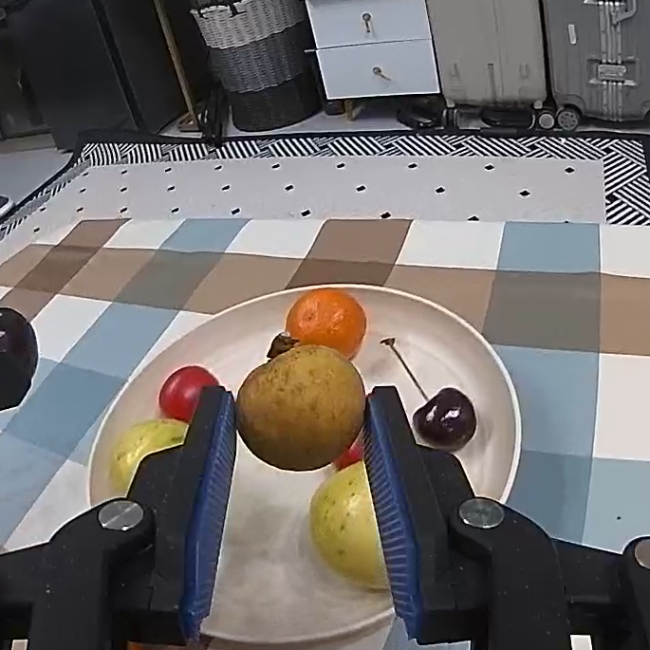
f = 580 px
Q1. Using a heat-style depth colormap where near is light and far is dark, would the brown-speckled pear or the orange located at (325, 317) be the darker patch? Answer the orange located at (325, 317) or the brown-speckled pear.
A1. the orange

Q2. If someone said the orange located at (325, 317) is nearer the camera than the brown-speckled pear, would they be wrong or right?
A2. wrong

